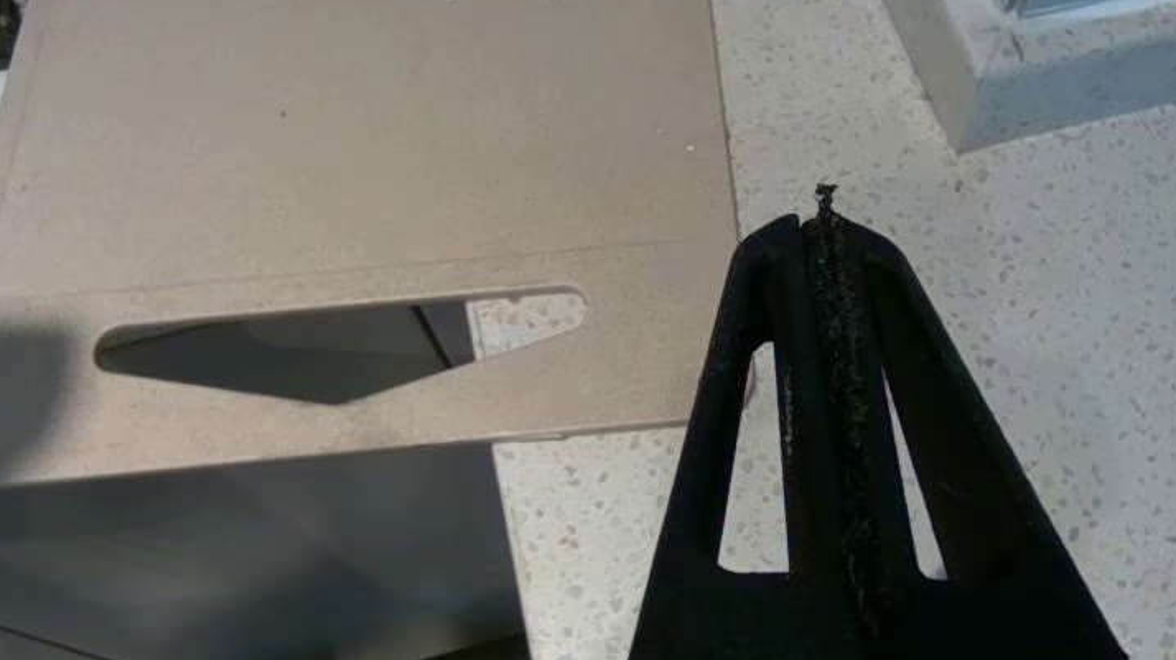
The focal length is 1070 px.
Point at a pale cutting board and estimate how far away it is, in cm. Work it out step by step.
Position in the image: (361, 101)
Edge pixels: (5, 94), (711, 30)
Span in the image = sqrt((711 - 5)^2 + (94 - 30)^2) = 709 px
Actual span: about 24.6 cm
Depth = focal length * actual span / span in the image = 1070 * 24.6 / 709 = 37.1 cm
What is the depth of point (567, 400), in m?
0.313
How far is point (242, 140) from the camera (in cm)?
35.6
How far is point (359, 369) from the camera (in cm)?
33.0
